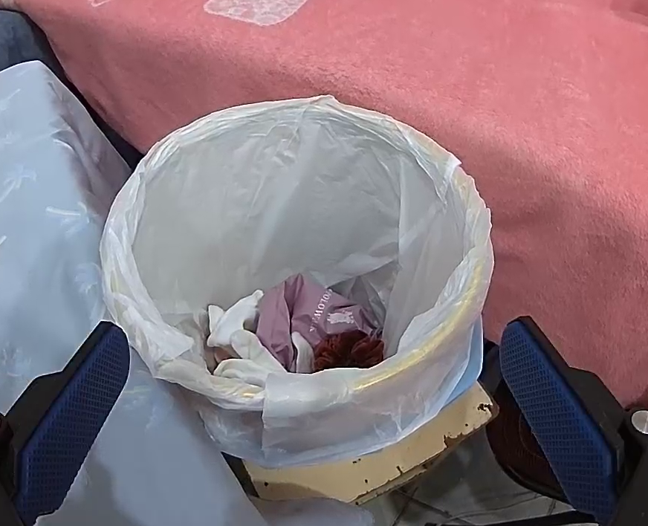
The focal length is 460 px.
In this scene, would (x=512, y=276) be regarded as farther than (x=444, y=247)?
Yes

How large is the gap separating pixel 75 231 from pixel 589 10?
22.86 inches

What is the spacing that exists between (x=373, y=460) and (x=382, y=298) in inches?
6.54

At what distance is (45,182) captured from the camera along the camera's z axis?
332 mm

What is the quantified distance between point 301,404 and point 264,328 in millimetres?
194

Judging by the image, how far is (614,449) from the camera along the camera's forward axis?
66mm

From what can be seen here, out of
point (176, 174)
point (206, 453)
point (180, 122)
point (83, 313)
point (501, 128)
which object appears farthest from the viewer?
point (180, 122)

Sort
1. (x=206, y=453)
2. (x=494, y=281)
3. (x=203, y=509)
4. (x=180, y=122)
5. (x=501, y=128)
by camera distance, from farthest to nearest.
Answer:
(x=180, y=122) > (x=494, y=281) > (x=501, y=128) > (x=206, y=453) > (x=203, y=509)

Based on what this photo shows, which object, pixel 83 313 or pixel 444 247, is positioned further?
pixel 444 247

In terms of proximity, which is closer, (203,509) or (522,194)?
(203,509)

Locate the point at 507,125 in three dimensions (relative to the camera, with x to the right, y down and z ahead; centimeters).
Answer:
(13.4, -9.7, 30.5)

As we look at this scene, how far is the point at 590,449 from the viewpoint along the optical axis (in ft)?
0.23

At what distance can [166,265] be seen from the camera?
350 mm

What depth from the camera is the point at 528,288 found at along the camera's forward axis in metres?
0.35

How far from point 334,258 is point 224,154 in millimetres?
163

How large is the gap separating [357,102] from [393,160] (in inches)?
2.17

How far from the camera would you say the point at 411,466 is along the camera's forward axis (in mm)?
425

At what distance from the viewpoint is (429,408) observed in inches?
10.17

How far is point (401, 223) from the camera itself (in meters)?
0.36

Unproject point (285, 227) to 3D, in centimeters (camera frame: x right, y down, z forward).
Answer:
(-3.7, -3.4, 44.1)

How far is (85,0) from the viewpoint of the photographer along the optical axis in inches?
19.73

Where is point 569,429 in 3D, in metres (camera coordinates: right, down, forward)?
(0.049, 0.035, 0.079)

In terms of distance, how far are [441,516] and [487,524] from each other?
0.10m
